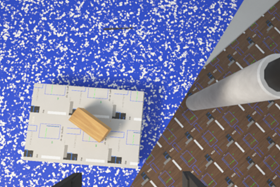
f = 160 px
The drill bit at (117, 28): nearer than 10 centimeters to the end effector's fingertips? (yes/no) no
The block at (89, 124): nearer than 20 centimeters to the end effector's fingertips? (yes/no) yes
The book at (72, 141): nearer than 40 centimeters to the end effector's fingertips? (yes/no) yes
